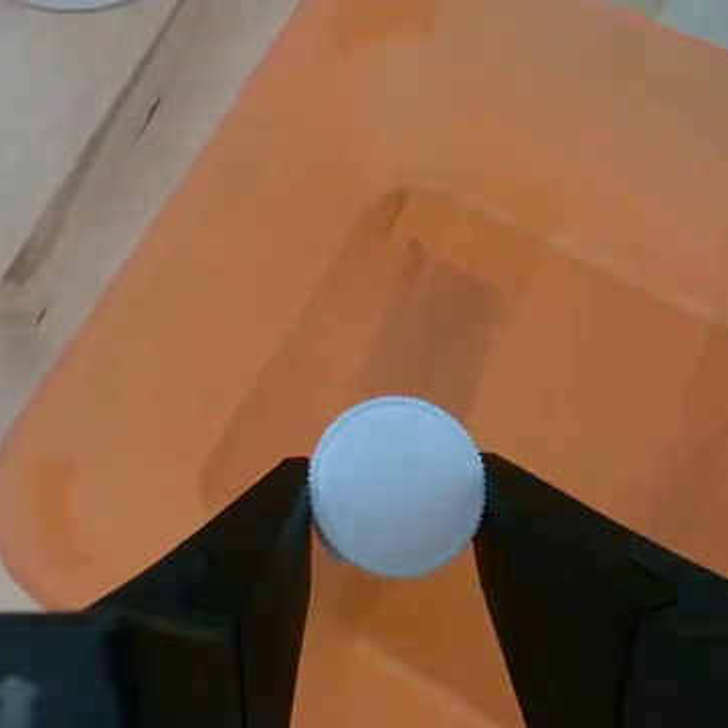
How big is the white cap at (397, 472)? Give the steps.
Real span ≈ 2.6 cm
Edges: (397, 397), (397, 577)
Span in the image = 577 − 397 = 180 px
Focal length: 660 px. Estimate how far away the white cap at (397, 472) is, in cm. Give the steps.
Distance from the camera = focal length × real span ÷ span in the image = 660 × 2.6 ÷ 180 = 9.5 cm
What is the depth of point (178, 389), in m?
0.17
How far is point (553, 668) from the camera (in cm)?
7.4
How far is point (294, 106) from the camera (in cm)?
18.7
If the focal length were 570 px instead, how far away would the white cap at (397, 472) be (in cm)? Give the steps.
Distance from the camera = focal length × real span ÷ span in the image = 570 × 2.6 ÷ 180 = 8.2 cm
